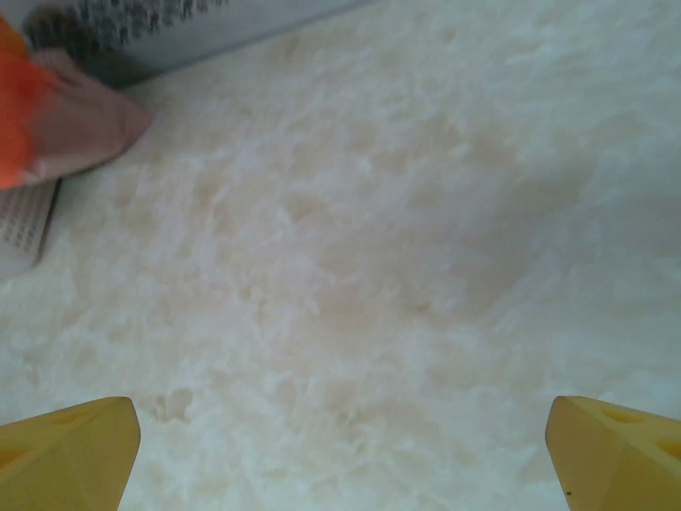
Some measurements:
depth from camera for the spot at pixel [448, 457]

approx. 0.244 meters

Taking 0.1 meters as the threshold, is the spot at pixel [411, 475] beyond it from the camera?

yes

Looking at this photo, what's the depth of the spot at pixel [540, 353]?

approx. 0.246 meters

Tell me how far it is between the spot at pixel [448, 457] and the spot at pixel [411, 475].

approx. 0.025 meters

